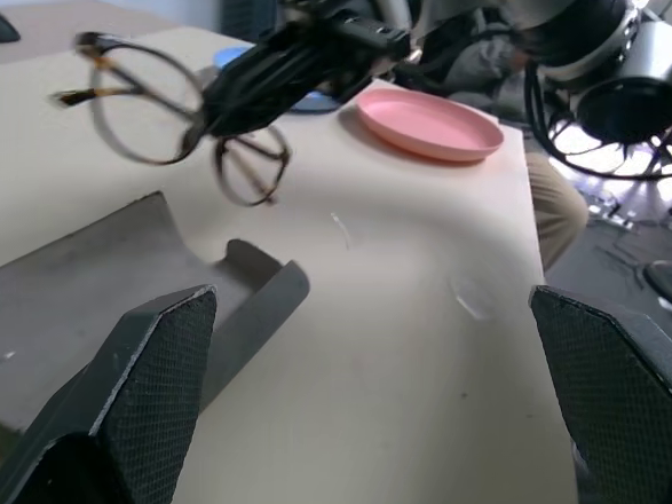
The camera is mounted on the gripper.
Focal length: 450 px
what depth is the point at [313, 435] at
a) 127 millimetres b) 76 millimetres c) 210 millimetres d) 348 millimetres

c

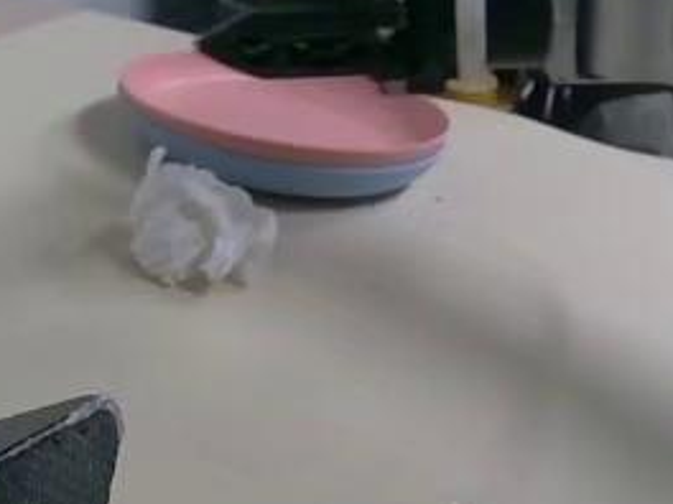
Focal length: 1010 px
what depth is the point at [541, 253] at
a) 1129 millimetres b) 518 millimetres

b

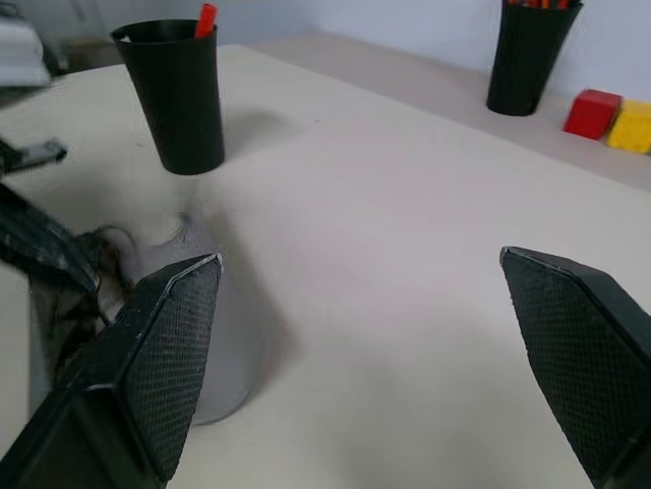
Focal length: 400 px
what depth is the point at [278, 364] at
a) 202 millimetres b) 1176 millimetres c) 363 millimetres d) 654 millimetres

a

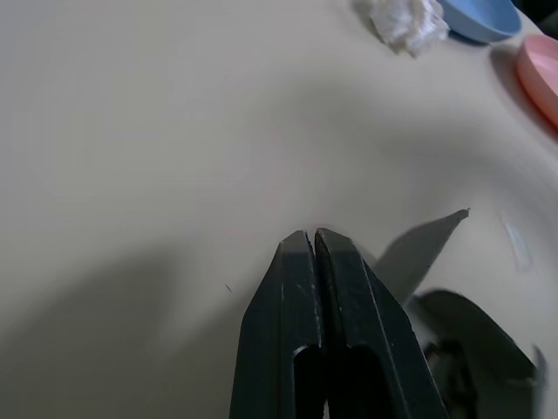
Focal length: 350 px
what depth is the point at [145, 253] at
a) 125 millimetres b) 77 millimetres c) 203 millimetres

a

